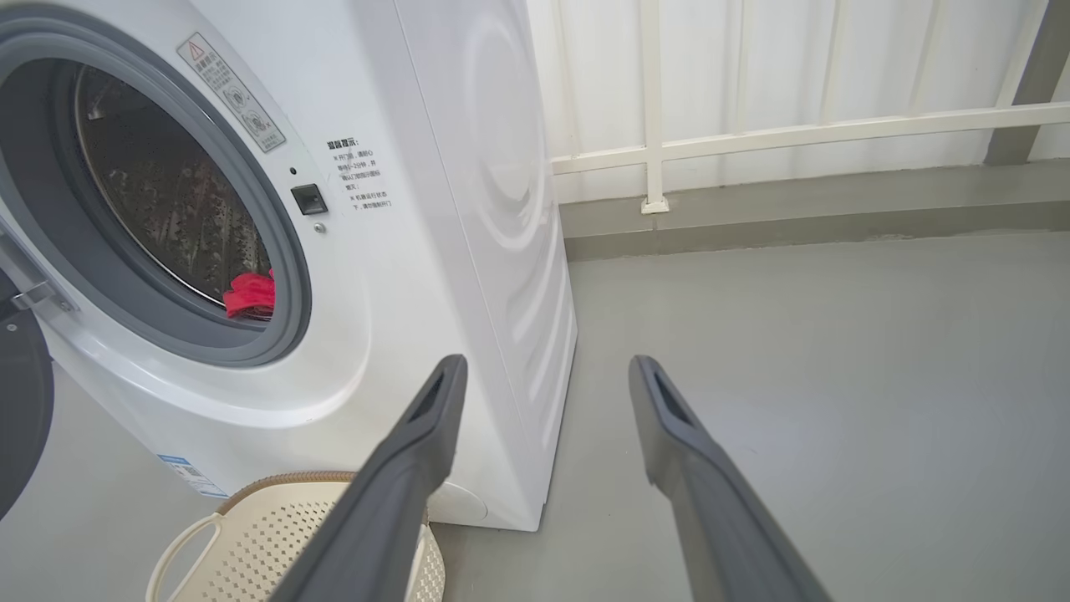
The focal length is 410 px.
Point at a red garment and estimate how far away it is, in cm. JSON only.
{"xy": [251, 299], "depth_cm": 49.2}
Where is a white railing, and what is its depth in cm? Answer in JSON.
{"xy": [681, 149], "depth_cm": 108.9}
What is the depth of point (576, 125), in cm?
115.7
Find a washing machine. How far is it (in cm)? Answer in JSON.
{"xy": [295, 143], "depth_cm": 28.3}
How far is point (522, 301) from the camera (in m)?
0.494
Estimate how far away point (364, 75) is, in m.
0.232
